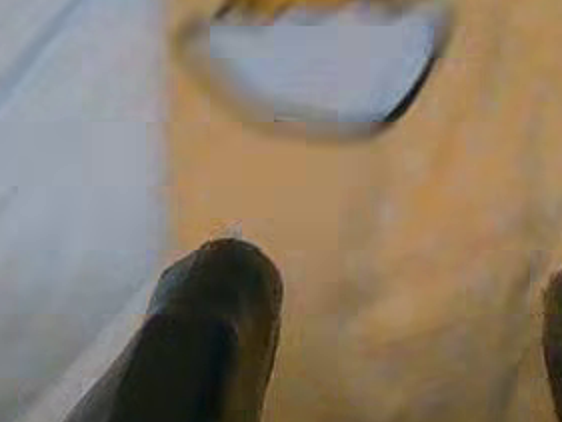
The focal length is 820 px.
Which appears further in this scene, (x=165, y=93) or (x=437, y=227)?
(x=165, y=93)

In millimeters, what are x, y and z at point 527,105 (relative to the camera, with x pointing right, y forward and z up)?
(110, 353, 47)

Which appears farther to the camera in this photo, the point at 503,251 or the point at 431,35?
the point at 431,35

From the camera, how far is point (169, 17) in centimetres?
46.8

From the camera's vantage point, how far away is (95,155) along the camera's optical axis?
39.3 centimetres

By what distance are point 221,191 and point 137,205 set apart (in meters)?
0.042

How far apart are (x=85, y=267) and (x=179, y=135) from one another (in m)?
0.076

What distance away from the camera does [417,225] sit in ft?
1.083

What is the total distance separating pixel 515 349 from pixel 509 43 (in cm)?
15.7

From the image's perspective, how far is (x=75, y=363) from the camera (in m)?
0.346

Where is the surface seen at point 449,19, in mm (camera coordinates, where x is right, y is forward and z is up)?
(88, 417, 100)

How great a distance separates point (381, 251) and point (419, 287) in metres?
0.021

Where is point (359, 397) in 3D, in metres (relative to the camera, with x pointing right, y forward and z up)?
(0.032, 0.322, -0.075)

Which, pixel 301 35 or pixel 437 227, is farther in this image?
pixel 301 35

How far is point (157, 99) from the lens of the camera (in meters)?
0.417

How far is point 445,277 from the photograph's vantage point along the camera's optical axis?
0.321 meters

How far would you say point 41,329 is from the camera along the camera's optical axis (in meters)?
0.350

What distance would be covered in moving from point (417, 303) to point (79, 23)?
10.90 inches

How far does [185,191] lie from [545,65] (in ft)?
0.575

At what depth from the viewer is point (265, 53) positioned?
429mm

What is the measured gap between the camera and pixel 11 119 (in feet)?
1.371
